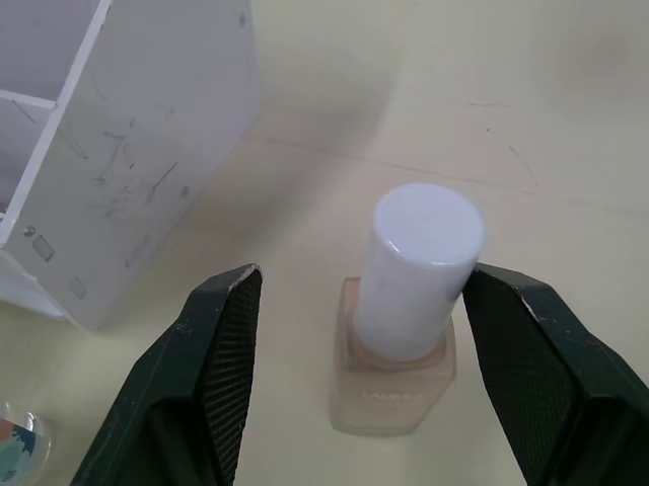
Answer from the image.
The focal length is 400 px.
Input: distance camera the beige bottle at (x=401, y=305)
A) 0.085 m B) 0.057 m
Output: A
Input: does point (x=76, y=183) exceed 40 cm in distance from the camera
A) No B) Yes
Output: A
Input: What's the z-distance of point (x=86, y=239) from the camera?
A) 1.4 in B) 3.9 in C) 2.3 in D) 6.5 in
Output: D
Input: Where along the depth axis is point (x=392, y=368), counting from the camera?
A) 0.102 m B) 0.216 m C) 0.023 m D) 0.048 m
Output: A
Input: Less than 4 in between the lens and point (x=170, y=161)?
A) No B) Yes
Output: A
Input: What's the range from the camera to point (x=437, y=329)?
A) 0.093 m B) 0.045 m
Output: A
